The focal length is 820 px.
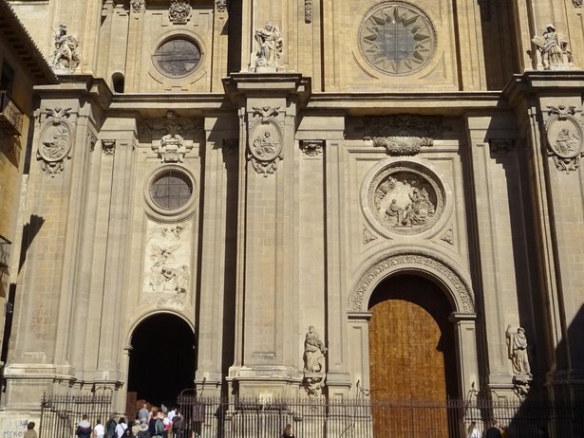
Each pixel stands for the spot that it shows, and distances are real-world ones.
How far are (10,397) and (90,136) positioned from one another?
331 inches

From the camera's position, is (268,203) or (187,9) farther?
(187,9)

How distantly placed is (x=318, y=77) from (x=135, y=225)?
802cm

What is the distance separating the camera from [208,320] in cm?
2554

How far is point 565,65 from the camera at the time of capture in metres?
25.6

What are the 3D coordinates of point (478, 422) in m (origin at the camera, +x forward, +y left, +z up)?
(24.37, -5.34, -5.82)

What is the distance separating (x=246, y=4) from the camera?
88.4 feet

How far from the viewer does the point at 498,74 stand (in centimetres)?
2808

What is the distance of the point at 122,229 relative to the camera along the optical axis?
87.2ft

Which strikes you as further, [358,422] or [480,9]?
[480,9]

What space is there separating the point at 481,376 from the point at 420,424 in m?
2.35

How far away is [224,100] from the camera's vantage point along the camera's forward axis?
27.0m

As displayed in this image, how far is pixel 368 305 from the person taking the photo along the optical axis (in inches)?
1039

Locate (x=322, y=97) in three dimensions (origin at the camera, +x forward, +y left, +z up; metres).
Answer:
(26.74, -1.00, 4.03)

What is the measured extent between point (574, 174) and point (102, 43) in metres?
16.3

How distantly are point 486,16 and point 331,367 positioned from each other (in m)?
13.4

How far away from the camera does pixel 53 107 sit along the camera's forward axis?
83.3ft

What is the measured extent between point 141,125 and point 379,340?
10720 mm

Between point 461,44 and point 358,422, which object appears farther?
point 461,44

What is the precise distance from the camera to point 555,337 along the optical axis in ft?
78.1

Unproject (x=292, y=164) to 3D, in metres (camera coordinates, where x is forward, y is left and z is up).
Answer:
(25.31, 0.01, 1.71)
